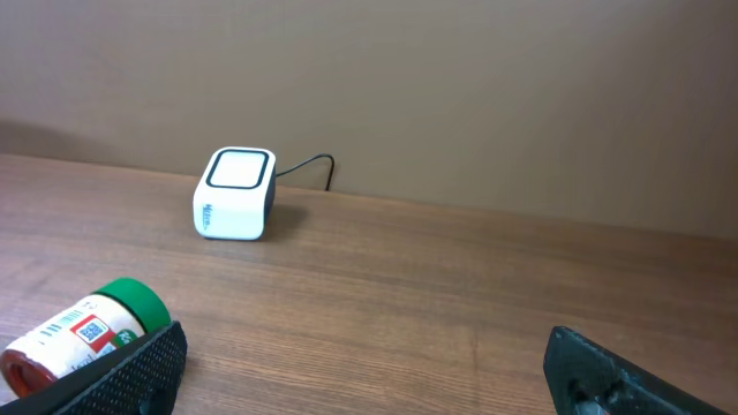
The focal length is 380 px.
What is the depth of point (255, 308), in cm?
37.3
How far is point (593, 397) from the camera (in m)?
0.08
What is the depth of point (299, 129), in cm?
60.7
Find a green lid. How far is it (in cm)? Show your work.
Location: (127, 289)
Endpoints: (129, 310), (147, 286)
Span in the image = sqrt((147 - 129)**2 + (310 - 286)**2) = 30 px
Actual span ~ 2.2 cm
Depth = focal length * actual span / span in the image = 380 * 2.2 / 30 = 27.9 cm
